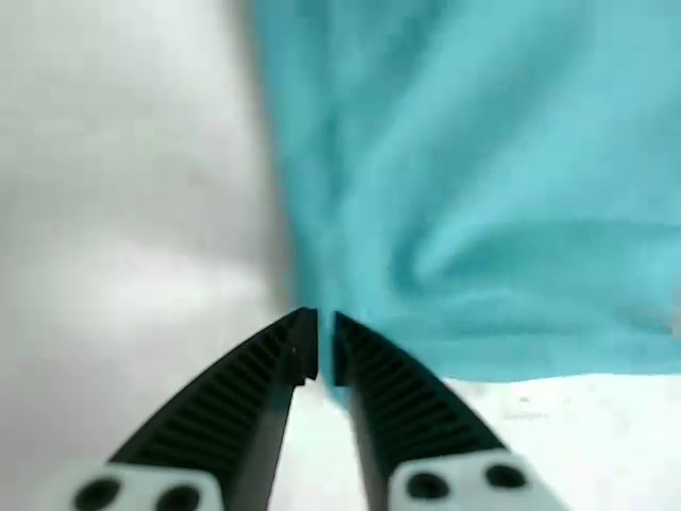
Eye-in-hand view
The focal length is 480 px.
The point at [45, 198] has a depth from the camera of 0.130 m.
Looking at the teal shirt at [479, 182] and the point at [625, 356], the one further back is the point at [625, 356].
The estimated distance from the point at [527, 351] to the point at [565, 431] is 0.042 m.
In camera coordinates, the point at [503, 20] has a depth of 0.111 m.
